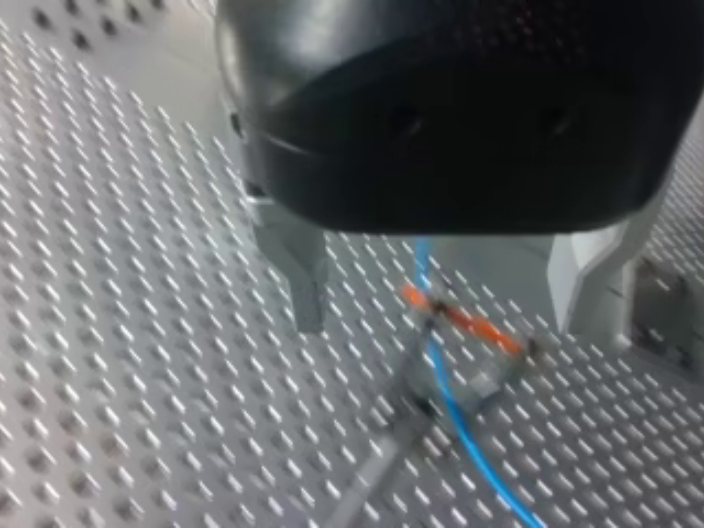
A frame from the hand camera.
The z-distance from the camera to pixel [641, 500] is 35.7 centimetres.
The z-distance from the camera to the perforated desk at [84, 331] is 32.6 centimetres.
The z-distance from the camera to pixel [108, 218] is 37.7 centimetres.
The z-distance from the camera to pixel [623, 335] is 44.6 centimetres.
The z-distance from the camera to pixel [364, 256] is 42.1 centimetres.
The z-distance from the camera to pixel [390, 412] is 34.7 centimetres.
